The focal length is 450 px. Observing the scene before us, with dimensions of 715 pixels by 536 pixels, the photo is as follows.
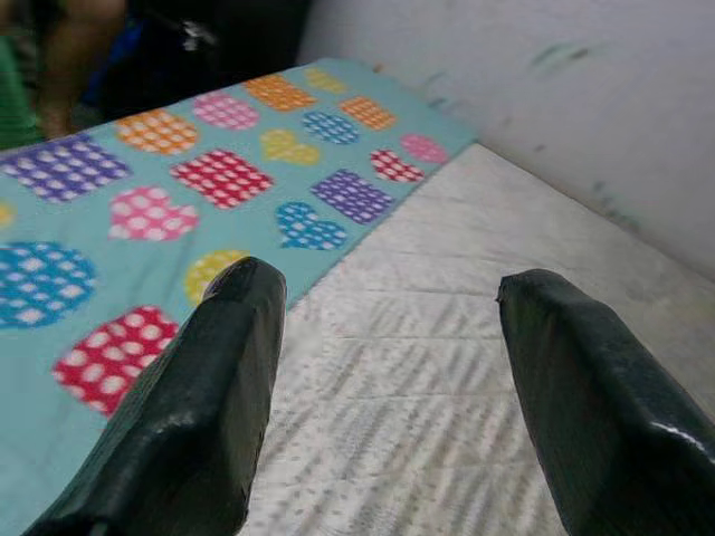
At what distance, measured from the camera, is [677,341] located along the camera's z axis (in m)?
0.93

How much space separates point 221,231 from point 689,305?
3.453ft

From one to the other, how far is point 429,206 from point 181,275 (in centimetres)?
54.2

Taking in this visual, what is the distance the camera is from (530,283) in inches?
3.59

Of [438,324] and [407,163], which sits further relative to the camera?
[407,163]

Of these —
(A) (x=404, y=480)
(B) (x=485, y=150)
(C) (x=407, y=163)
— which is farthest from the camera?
(B) (x=485, y=150)

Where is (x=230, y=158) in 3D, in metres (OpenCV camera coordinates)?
(-0.235, -0.197, 0.845)

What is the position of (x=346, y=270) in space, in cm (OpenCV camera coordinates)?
(-1.7, 1.1, 73.8)

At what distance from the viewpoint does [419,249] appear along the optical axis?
2.782 ft

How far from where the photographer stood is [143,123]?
0.83m

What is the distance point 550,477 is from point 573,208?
1.27 m

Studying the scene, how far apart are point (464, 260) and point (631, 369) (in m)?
0.82

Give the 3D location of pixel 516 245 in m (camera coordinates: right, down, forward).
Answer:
(0.341, -0.041, 0.976)

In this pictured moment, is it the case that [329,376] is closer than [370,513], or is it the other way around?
[370,513]

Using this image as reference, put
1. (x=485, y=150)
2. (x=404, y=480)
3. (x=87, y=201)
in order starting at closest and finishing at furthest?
(x=404, y=480), (x=87, y=201), (x=485, y=150)

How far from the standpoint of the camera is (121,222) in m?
0.65

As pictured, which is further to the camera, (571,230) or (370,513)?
(571,230)

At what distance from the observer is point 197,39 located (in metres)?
1.19

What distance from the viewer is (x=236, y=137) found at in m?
0.90

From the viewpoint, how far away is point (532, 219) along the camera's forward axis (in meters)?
1.08

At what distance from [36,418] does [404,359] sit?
431 mm

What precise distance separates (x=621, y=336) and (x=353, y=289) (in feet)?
2.13

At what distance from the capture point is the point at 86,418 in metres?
0.45
